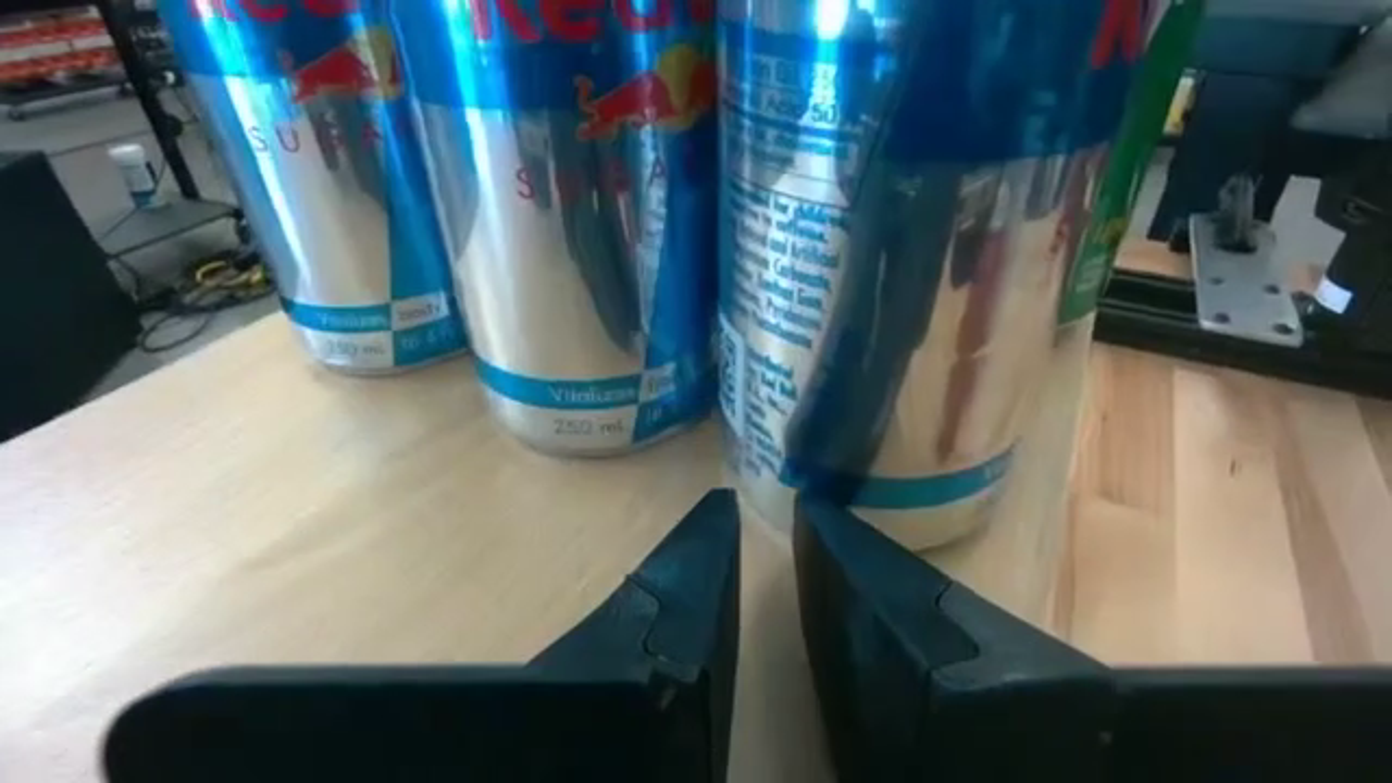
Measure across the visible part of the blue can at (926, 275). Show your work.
Real size ~ 4.4 cm
Edge pixels: (723, 275), (1062, 275)
Size in the image = 1062 - 723 = 339 px
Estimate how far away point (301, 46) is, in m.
0.122
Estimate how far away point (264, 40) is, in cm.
12.0
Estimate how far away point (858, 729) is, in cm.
7.6
